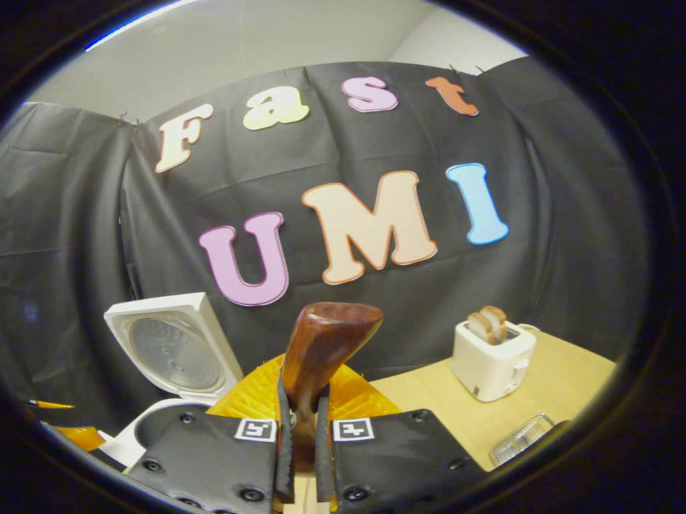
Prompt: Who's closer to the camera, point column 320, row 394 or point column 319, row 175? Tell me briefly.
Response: Closer: point column 320, row 394

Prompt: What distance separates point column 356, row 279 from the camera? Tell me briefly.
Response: About 627 mm from the camera.

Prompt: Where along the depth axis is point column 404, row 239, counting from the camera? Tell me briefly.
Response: Depth: 637 mm.

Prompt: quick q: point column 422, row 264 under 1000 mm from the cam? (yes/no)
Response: Yes.

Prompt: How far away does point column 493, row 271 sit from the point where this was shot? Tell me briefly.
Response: Close to 631 mm.

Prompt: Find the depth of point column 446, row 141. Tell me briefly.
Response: Close to 665 mm.

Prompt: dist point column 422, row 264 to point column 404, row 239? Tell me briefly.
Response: 99 mm or so.

